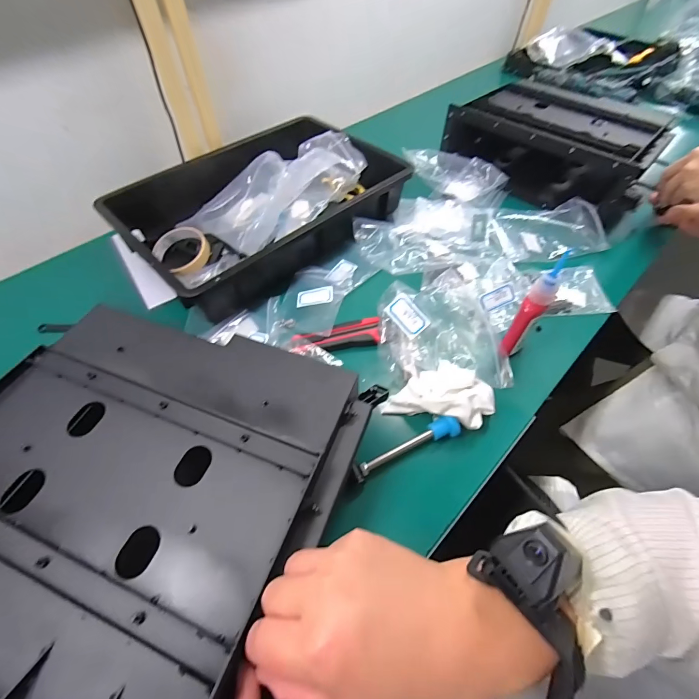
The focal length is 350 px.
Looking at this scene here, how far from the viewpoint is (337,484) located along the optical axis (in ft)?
0.986

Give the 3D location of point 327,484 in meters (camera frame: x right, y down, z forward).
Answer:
(-0.019, 0.116, 0.298)

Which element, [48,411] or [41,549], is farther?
[48,411]

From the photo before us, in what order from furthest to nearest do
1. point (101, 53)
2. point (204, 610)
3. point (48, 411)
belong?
point (101, 53)
point (48, 411)
point (204, 610)

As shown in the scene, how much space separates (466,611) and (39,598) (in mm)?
283

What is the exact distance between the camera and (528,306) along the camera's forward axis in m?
0.398

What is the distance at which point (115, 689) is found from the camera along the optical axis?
8.36 inches

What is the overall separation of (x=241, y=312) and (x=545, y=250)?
1.654 ft

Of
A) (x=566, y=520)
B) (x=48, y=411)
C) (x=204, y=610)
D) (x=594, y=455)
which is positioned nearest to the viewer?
(x=204, y=610)

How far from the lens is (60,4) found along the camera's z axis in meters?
0.414

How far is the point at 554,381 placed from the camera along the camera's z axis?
0.431m

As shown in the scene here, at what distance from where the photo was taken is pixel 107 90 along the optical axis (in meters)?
0.504

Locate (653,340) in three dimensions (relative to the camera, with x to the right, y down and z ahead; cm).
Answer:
(63.6, -2.0, 72.6)

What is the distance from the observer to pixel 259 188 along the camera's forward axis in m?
0.547

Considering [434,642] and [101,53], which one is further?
[101,53]

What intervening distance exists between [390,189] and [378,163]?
89mm

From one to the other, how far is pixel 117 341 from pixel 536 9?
1.420 m

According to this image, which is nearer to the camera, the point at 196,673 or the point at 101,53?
the point at 196,673

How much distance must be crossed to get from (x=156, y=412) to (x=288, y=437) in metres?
0.124

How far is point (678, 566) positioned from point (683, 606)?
2.2cm

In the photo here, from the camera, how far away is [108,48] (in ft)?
1.542

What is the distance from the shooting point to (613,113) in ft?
2.152

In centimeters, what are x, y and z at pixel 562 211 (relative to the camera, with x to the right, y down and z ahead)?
(35.2, -22.8, 57.4)
